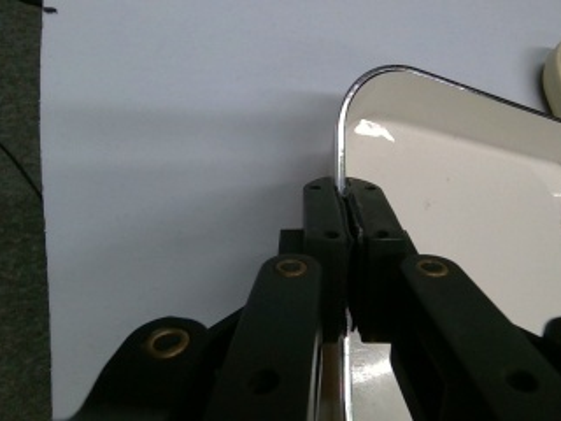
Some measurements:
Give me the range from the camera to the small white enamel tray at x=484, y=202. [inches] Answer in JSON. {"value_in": 6.1}
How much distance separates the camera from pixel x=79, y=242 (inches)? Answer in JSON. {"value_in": 4.1}
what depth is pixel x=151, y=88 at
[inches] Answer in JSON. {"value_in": 5.0}
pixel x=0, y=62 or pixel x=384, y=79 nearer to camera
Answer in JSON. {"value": "pixel x=384, y=79"}
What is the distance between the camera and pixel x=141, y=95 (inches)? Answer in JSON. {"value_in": 4.9}
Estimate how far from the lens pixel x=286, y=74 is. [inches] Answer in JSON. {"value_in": 5.7}
